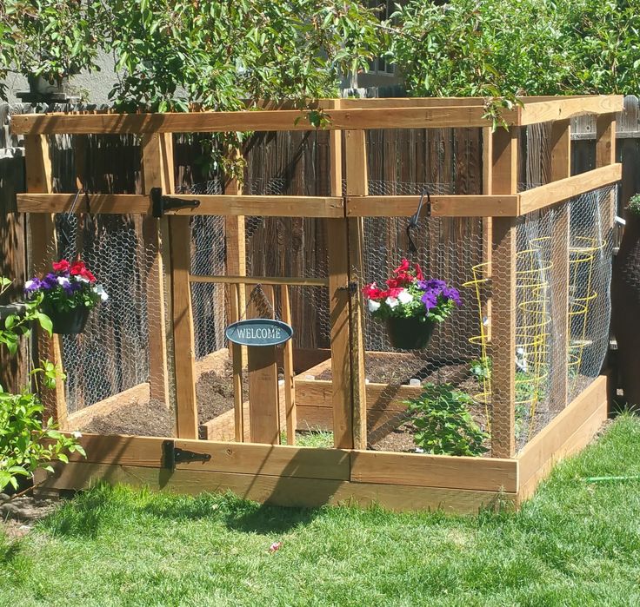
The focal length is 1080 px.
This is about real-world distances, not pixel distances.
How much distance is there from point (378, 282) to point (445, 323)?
25.2 inches

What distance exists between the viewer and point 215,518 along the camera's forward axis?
507 cm

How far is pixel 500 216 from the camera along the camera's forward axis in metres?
4.68

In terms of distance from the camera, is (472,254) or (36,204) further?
(472,254)

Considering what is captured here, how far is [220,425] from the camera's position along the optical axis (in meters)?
6.11

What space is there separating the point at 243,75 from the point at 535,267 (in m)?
2.00

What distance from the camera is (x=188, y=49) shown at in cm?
552

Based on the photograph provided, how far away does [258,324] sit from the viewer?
5160mm

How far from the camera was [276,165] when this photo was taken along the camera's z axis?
7324mm

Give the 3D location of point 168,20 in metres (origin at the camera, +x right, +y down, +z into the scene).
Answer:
(-0.75, -1.40, 5.33)

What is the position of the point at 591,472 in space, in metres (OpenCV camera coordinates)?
(1.38, 0.86, 5.48)

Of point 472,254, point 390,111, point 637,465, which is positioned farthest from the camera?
point 472,254

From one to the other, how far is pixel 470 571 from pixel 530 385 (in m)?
1.51

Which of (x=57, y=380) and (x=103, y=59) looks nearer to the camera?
(x=57, y=380)

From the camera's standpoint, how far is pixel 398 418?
228 inches

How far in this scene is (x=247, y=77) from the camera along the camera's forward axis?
615 centimetres

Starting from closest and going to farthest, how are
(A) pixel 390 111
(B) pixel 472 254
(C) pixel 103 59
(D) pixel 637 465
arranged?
(A) pixel 390 111
(D) pixel 637 465
(B) pixel 472 254
(C) pixel 103 59

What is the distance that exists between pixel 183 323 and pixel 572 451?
7.43 ft

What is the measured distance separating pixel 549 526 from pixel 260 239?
352 cm

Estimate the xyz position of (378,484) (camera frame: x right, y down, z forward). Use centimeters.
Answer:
(27, 85, 505)

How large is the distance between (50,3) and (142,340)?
200 centimetres

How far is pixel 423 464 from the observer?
196 inches

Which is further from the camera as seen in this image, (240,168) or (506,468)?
(240,168)
